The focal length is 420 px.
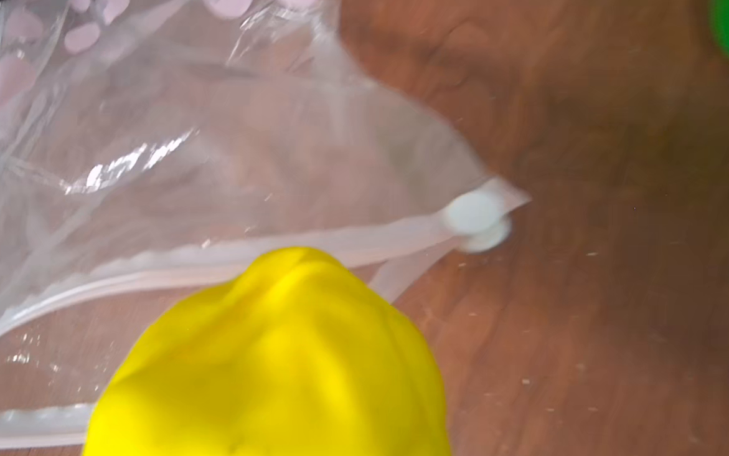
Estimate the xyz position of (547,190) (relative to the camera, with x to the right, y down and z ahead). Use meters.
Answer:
(0.085, -0.018, 0.227)

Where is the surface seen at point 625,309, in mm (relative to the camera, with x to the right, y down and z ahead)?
(111, 32, 219)

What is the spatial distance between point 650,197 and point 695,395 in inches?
3.06

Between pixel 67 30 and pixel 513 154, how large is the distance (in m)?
0.307

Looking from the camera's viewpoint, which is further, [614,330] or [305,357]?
[614,330]

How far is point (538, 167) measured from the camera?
9.01 inches

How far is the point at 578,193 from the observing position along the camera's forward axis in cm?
22.6

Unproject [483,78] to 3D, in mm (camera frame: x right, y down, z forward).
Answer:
(60, -74, 236)

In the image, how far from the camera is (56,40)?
0.260 m

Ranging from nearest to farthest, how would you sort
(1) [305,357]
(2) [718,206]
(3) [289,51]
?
(1) [305,357]
(2) [718,206]
(3) [289,51]

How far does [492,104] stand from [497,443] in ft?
0.502

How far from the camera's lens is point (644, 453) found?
21.3 centimetres

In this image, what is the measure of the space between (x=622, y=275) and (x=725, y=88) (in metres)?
0.089

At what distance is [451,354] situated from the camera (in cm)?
22.6

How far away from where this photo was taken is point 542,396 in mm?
219

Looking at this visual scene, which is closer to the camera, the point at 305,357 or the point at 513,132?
the point at 305,357

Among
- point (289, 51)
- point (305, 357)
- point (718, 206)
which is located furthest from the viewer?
point (289, 51)

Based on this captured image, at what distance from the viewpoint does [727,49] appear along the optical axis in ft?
0.729

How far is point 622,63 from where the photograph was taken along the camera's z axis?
22.8 cm

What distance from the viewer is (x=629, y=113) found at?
0.226 m

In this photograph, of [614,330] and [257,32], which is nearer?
[614,330]

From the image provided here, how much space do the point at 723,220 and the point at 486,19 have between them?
13.3 centimetres
